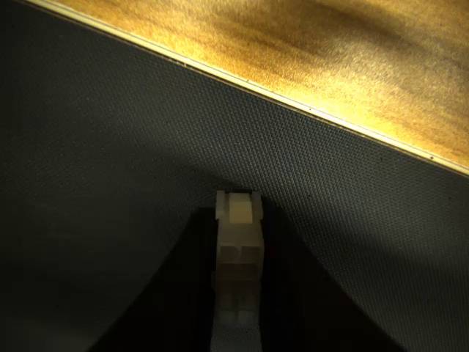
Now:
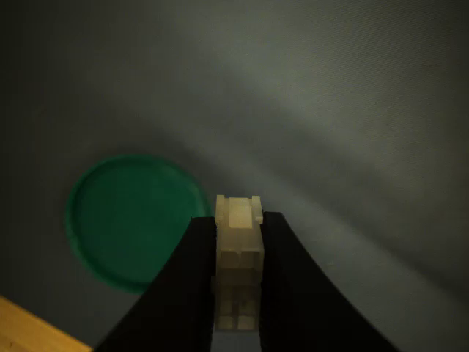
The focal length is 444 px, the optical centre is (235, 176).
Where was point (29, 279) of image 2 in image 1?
out of view
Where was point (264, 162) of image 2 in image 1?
out of view
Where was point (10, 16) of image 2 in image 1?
out of view
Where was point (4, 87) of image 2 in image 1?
out of view
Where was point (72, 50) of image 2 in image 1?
out of view
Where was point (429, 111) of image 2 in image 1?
out of view
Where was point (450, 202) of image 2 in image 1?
out of view
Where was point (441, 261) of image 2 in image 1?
out of view
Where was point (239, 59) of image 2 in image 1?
out of view
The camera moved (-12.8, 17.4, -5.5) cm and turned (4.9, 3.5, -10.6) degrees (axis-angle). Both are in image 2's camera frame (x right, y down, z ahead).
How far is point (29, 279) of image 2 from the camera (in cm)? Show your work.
Match in image 1: out of view, so can't triangulate
Depth ≈ 23.3 cm
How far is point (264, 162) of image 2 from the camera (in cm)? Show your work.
Match in image 1: out of view, so can't triangulate
Depth ≈ 20.8 cm
